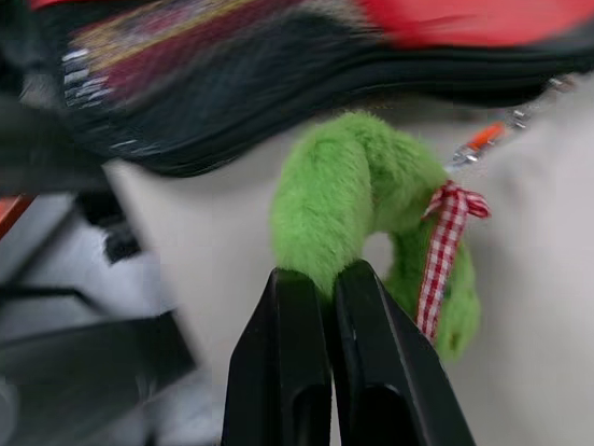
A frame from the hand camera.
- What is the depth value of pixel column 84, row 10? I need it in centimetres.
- Close to 16 cm.
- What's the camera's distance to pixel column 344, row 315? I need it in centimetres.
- 7 cm, roughly.
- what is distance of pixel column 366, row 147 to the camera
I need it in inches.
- 4 in, roughly.
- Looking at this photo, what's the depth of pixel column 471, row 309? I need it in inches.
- The depth is 5 in.
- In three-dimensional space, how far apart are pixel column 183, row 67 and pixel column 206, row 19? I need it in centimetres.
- The distance is about 2 cm.
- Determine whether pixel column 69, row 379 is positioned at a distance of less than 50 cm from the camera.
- yep
